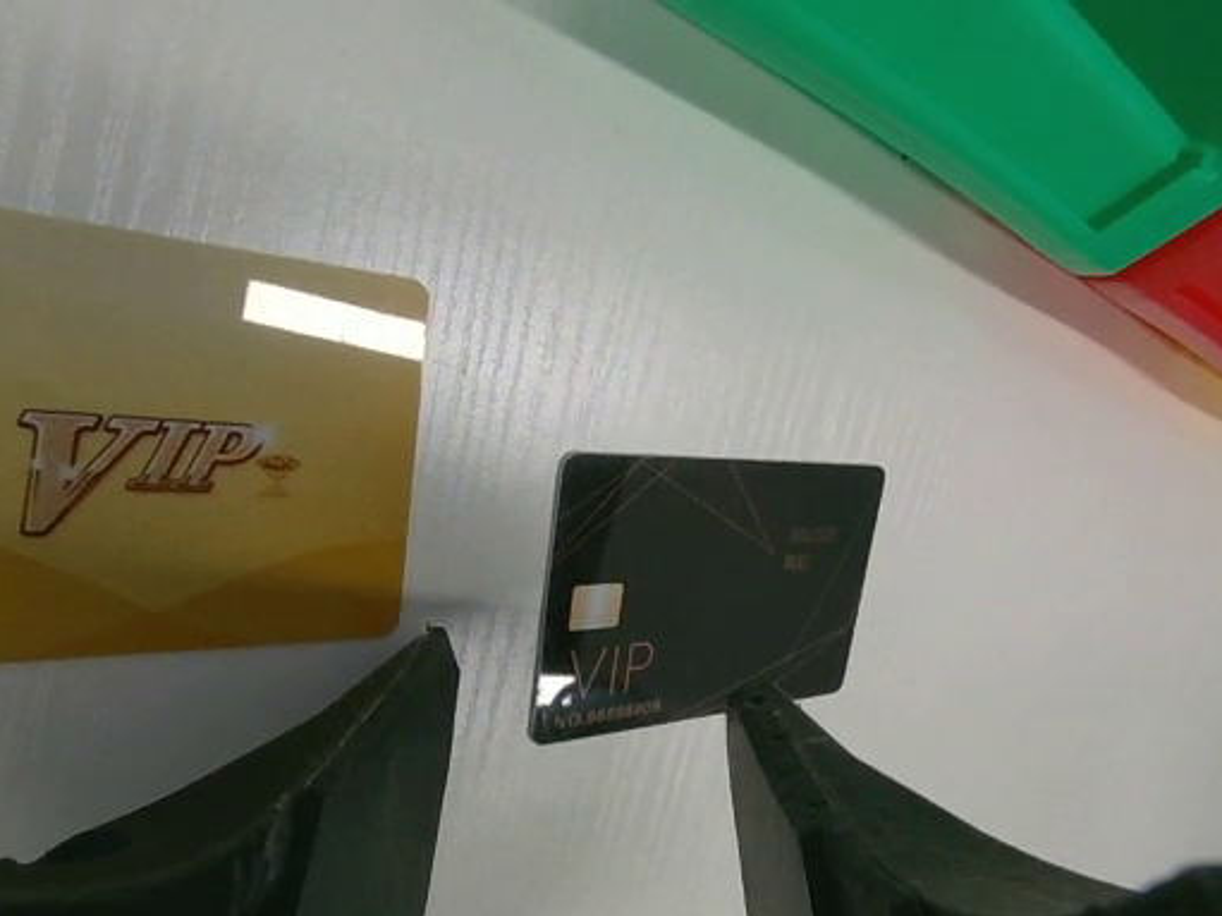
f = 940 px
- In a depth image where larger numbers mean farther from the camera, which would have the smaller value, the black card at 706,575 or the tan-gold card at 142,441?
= the tan-gold card
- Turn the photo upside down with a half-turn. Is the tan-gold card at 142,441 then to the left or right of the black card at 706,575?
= right
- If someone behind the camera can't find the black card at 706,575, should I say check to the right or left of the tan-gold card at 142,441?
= right
